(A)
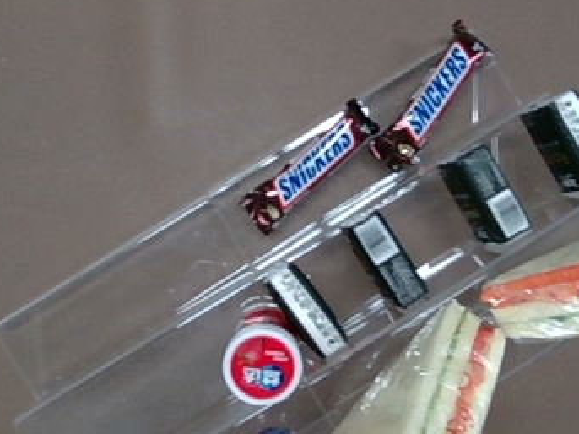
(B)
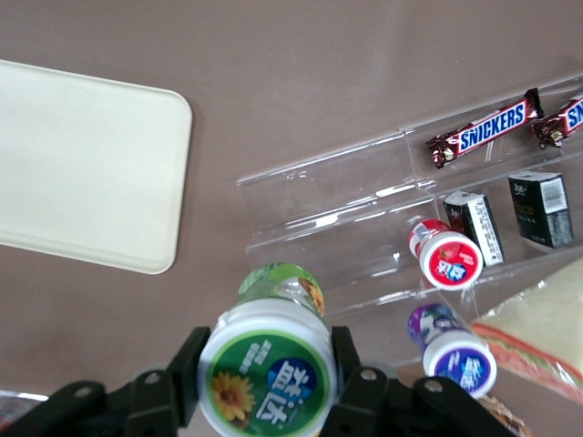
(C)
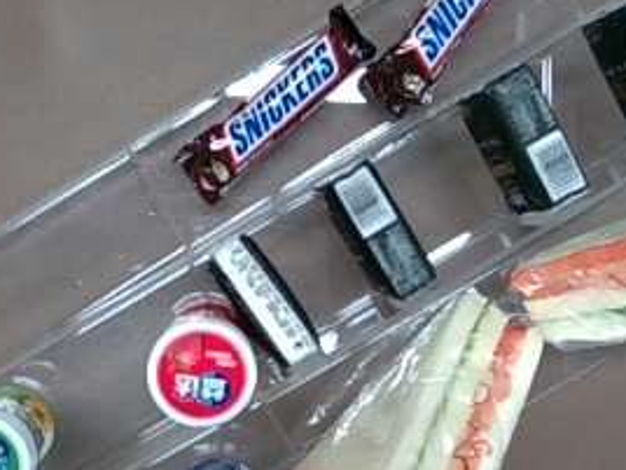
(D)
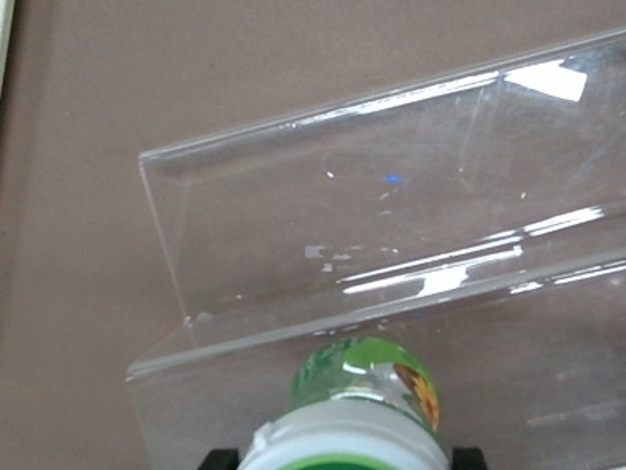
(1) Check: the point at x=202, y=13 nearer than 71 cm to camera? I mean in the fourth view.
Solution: Yes
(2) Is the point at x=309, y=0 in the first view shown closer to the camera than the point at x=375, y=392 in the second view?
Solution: No
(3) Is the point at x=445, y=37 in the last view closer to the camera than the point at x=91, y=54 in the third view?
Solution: Yes
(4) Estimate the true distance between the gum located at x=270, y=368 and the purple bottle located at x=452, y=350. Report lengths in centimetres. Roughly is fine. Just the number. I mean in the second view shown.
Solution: 21
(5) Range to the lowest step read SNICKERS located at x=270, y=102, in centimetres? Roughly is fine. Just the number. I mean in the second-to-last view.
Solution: 57
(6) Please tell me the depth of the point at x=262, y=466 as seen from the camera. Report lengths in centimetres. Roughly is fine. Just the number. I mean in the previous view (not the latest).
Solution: 47
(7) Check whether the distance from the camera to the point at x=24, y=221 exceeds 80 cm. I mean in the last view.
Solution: No
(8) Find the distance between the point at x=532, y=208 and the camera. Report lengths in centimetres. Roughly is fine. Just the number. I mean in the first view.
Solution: 59
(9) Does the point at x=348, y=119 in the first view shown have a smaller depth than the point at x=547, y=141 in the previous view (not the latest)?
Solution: No
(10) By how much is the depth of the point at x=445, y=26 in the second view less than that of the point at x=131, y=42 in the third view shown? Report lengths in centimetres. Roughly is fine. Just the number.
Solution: 16
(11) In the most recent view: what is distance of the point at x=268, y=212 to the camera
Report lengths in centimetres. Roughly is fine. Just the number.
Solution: 30
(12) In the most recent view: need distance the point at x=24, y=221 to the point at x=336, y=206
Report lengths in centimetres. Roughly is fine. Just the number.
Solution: 15
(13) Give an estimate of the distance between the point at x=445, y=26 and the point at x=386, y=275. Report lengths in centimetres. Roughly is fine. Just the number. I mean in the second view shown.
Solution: 34
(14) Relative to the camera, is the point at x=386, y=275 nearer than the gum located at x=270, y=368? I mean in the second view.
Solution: No
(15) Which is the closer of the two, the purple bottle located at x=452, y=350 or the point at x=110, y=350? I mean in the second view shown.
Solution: purple bottle located at x=452, y=350
